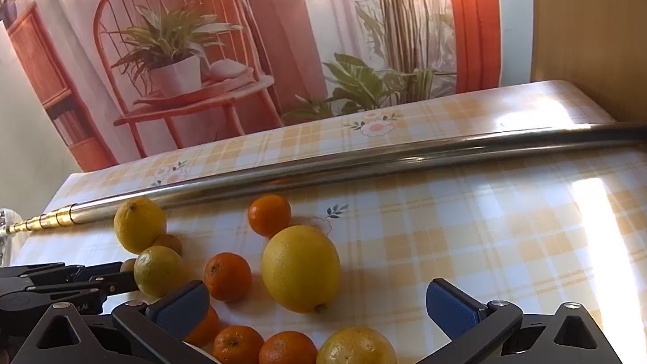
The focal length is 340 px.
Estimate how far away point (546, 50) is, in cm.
41.4
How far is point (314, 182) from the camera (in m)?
0.325
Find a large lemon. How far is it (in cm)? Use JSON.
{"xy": [140, 221], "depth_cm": 28.5}
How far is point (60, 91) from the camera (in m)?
0.705
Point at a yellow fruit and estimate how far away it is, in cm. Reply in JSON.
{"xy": [299, 263], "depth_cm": 20.9}
